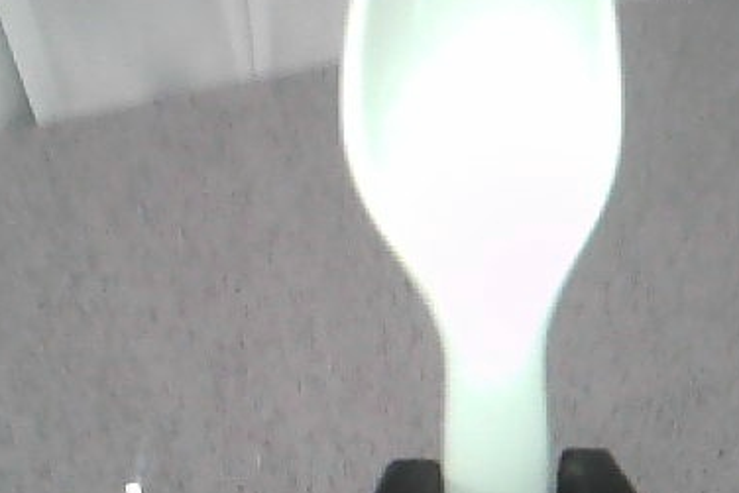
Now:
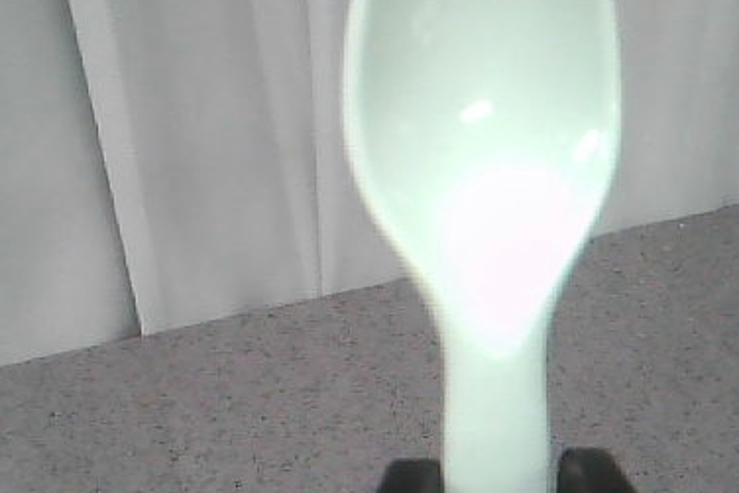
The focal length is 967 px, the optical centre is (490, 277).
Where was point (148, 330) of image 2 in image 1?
[42, 118]
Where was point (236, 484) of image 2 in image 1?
[152, 314]
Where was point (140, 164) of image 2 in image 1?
out of view
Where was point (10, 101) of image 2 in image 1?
out of view
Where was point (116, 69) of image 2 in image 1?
out of view
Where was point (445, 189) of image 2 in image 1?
moved
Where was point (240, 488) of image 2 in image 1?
[156, 319]
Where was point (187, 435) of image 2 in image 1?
[91, 252]
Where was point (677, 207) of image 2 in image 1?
out of view
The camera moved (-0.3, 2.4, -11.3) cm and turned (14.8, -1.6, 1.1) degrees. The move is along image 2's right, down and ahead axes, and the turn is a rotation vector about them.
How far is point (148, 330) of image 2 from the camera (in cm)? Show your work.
Same point in image 1: (42, 118)
Lens distortion: small
Corrected for the turn = (42, 118) rotated by (-14.8, 1.6, -1.1) degrees = (77, 378)
Parallax in x = 77 − 148 = -71 px
Pixels from centre = 77 − 490 = -413 px
Depth = (focal length × move right − pixels from centre × move ahead) ÷ parallax = (967 × (-0.3) − (-413) × (-11.3)) ÷ (-71) = (-290.1 − 4666.9) ÷ (-71) = -4957 ÷ (-71) = 69.8 cm
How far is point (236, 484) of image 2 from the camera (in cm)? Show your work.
Same point in image 1: (152, 314)
Lens distortion: small
Corrected for the turn = (152, 314) rotated by (-14.8, 1.6, -1.1) degrees = (171, 577)
Parallax in y = 577 − 484 = 93 px
Pixels from centre = 577 − 277 = 300 px
Depth = (focal length × move down − pixels from centre × move ahead) ÷ parallax = (967 × 2.4 − 300 × (-11.3)) ÷ 93 = (2320.8 − (-3390)) ÷ 93 = 5710.8 ÷ 93 = 61.4 cm
